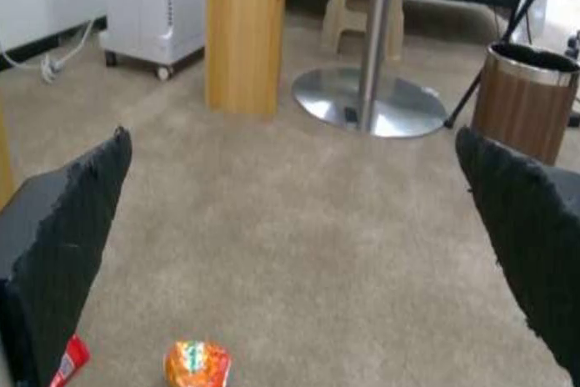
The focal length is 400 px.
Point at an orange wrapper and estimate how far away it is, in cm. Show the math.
Location: (195, 364)
Endpoints: (164, 365), (227, 378)
Size in the image = sqrt((227 - 164)**2 + (378 - 365)**2) = 64 px
Actual size ~ 8.9 cm
Distance = focal length * actual size / size in the image = 400 * 8.9 / 64 = 55.6 cm
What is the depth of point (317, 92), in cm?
151.0
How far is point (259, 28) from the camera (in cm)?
126.7
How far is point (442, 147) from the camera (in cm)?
123.1
